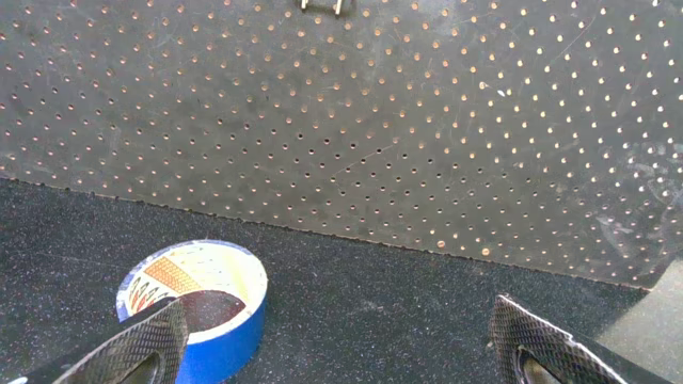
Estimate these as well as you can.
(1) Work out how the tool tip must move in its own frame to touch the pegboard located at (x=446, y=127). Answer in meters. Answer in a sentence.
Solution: Move the gripper 0.095 meters to the right, 0.026 meters down and 0.248 meters forward.
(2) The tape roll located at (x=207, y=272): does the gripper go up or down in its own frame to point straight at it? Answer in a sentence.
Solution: It's down.
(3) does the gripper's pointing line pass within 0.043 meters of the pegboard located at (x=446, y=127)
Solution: No
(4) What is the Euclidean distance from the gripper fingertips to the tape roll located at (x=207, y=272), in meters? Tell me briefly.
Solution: Close to 0.189 meters.
